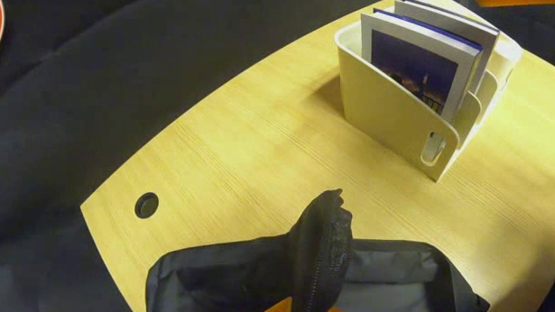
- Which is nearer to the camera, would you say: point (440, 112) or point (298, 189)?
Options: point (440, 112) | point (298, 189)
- point (440, 112)
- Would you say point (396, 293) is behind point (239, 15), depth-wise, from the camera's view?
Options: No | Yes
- No
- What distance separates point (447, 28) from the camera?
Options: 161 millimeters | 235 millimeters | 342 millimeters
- 342 millimeters
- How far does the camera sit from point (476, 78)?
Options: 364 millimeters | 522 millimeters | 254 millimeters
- 364 millimeters
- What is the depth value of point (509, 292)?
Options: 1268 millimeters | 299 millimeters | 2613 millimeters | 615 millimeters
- 299 millimeters
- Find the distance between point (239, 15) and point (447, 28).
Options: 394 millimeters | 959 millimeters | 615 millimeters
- 394 millimeters
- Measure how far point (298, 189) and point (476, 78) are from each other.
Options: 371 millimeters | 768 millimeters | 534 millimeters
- 371 millimeters
